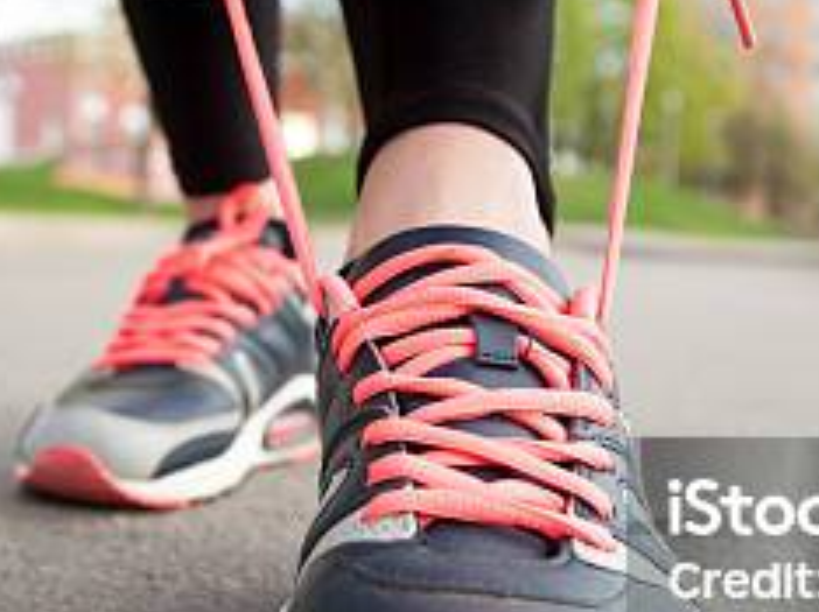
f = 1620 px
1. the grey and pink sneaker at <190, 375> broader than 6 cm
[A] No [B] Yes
[B] Yes
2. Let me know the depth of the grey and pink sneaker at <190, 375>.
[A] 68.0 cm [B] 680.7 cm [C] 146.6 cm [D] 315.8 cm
[A] 68.0 cm
